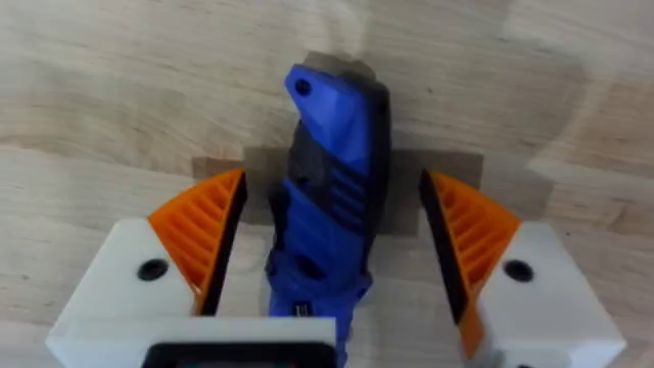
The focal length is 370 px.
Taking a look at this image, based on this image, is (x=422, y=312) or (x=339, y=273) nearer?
(x=339, y=273)

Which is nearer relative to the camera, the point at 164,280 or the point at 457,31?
the point at 164,280

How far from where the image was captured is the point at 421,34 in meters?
0.177

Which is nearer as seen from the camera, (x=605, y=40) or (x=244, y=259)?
(x=605, y=40)

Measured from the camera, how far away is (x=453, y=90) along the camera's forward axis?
7.35 inches

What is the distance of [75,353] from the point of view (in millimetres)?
118

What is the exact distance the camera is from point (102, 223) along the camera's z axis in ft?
0.726

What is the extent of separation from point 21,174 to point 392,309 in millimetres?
233

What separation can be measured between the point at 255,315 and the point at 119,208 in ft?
0.352

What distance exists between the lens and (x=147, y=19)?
17.8 cm

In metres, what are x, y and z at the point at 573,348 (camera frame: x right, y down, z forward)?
(0.066, 0.046, 0.102)

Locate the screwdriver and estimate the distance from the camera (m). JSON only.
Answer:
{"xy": [337, 112], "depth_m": 0.175}

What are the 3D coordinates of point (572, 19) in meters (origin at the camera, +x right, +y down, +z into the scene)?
(0.112, -0.074, 0.173)

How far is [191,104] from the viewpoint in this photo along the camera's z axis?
193mm

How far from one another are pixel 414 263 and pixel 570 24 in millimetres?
147

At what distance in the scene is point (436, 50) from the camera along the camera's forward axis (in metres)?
0.180

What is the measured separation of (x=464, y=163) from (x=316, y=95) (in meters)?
0.088

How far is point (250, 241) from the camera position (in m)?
0.223
